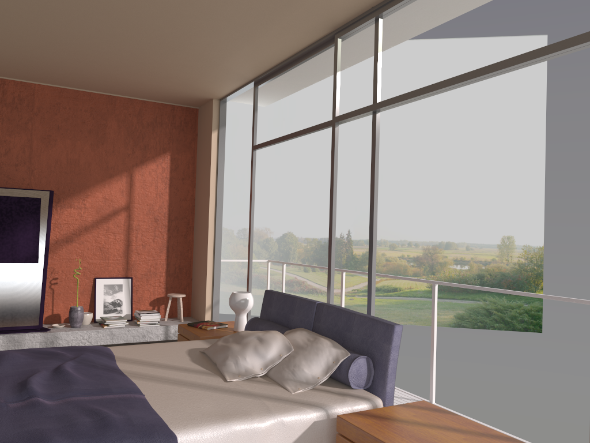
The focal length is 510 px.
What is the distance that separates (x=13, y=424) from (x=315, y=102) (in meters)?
22.5

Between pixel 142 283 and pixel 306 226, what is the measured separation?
17.0 metres

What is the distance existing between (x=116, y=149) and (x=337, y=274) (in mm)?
17433

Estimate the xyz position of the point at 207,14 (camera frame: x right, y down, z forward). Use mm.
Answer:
(-700, -1645, 4070)

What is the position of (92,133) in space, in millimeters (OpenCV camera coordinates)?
(-2541, -1102, 6411)

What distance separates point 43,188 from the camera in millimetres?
6138

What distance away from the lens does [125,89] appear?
631 centimetres

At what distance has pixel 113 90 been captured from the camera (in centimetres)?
635

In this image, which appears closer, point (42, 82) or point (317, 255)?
point (42, 82)

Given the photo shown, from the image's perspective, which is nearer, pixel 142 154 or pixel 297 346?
pixel 297 346

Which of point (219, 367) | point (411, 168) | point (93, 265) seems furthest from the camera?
point (411, 168)

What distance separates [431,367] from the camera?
13.9 ft

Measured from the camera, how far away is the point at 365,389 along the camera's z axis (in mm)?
3001

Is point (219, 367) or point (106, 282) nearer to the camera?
point (219, 367)

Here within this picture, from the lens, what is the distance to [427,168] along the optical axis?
74.1 feet

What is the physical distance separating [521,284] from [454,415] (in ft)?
69.7

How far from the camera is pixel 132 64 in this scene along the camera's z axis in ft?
17.6

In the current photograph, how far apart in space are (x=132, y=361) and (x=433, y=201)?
67.4ft

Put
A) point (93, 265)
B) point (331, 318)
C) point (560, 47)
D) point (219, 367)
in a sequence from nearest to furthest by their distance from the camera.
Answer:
point (560, 47)
point (219, 367)
point (331, 318)
point (93, 265)

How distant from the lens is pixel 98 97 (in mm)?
6455

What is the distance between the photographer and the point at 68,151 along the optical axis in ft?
20.6

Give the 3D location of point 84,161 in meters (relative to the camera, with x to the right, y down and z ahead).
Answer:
(-2.62, -0.74, 6.37)

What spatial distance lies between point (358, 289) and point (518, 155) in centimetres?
901
